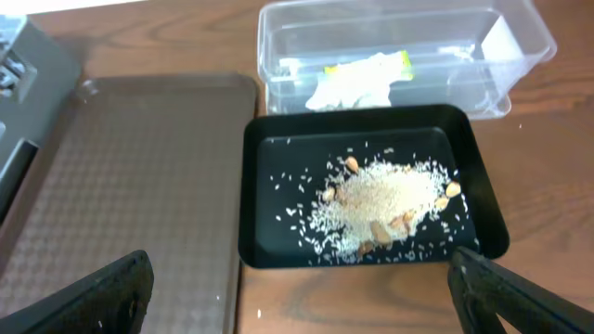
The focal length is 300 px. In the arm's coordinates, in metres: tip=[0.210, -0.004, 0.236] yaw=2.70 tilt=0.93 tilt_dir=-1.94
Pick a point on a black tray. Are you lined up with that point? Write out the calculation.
Black tray: pixel (425, 131)
Where the gripper would land if lowered vertically: (316, 313)
Offset right in the picture: about 0.149 m
Offset up in the picture: about 0.216 m
Picture right, in the arm's axes = (cos(yaw), sin(yaw)) = (cos(2.70), sin(2.70)) = (-0.904, 0.427)
Picture up, in the arm's axes = (-sin(yaw), cos(yaw)) = (-0.427, -0.904)
Move = offset right * picture right + offset up * picture up = 0.149 * (-0.904, 0.427) + 0.216 * (-0.427, -0.904) = (-0.227, -0.132) m
New position = tip + move = (0.210, -0.004) + (-0.227, -0.132) = (-0.017, -0.136) m
Length of the move = sqrt((-0.227)^2 + (-0.132)^2) = 0.263 m
Lined up (within 0.02 m)? 0.263 >= 0.02, so no
